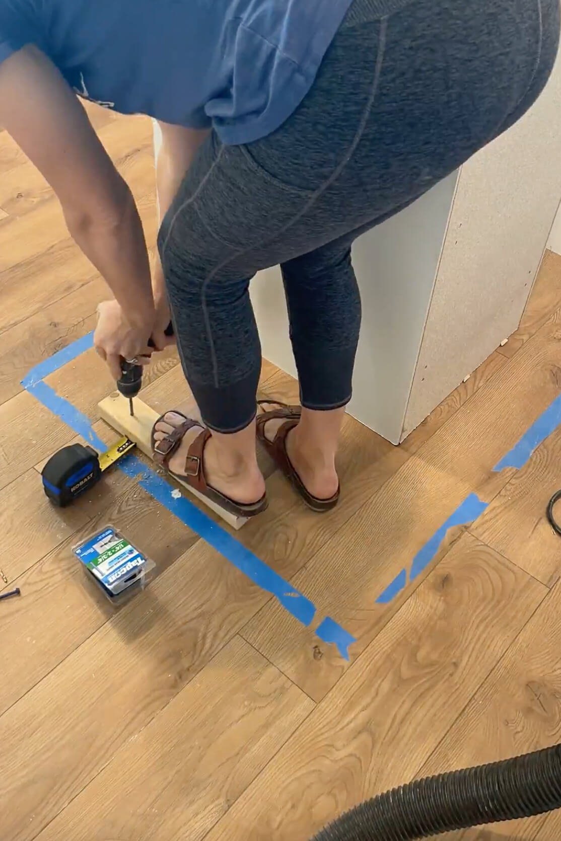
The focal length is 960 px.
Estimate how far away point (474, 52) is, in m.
1.110
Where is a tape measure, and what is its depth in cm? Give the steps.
Pixel: (78, 470)
Endpoints: (44, 489), (132, 441)
Span in pixels = √((132 − 44)² + (489 − 441)²) = 100 px
Physical span ≈ 18.0 cm
Depth = focal length × physical span / span in pixels = 960 × 18.0 / 100 = 172.8 cm
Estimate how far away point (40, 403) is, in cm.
190.6
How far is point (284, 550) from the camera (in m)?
1.712
